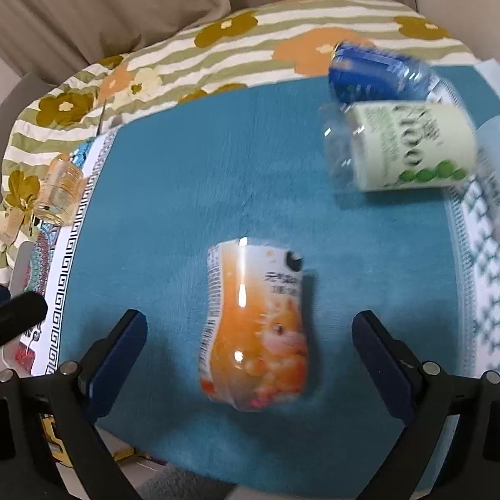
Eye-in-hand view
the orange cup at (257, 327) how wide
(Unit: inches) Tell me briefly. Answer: roughly 2.0 inches
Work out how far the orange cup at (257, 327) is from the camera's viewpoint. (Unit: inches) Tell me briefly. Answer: 4.6 inches, roughly.
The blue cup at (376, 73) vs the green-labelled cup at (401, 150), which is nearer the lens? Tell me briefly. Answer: The green-labelled cup, I think.
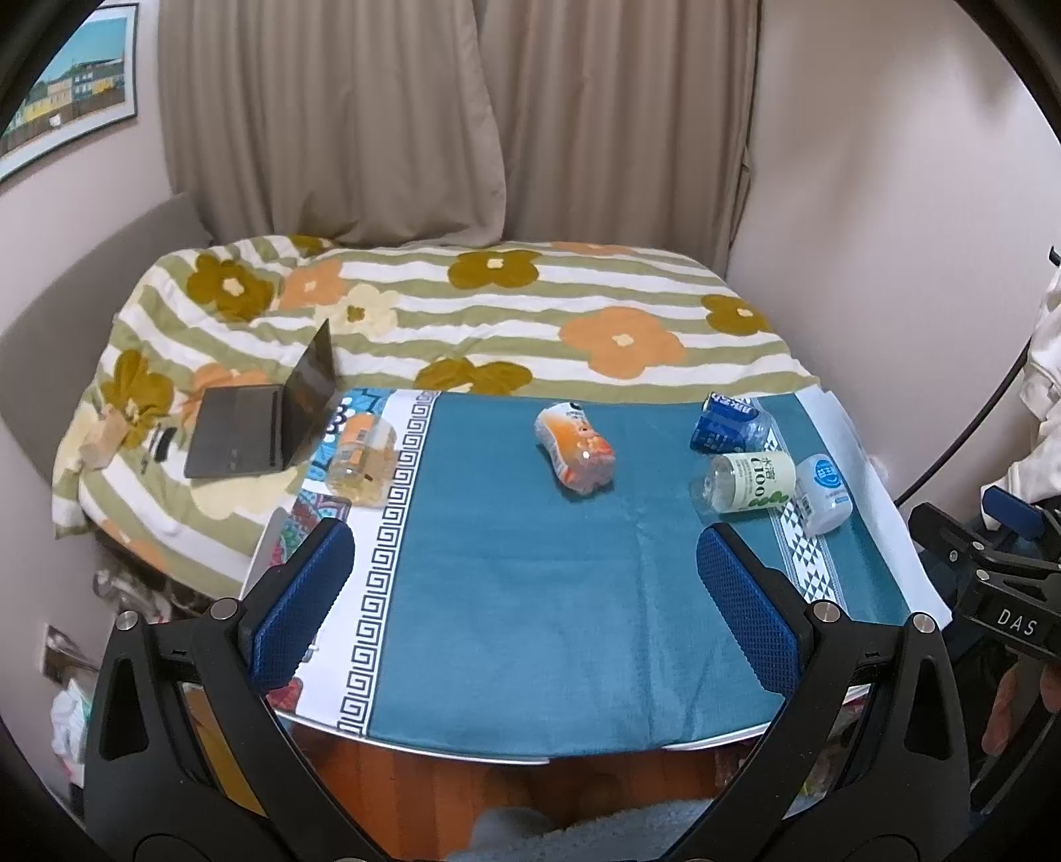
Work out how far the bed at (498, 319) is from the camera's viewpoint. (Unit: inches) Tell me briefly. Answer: 38.3 inches, roughly.
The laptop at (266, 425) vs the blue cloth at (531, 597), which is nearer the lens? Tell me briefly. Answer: The blue cloth, I think.
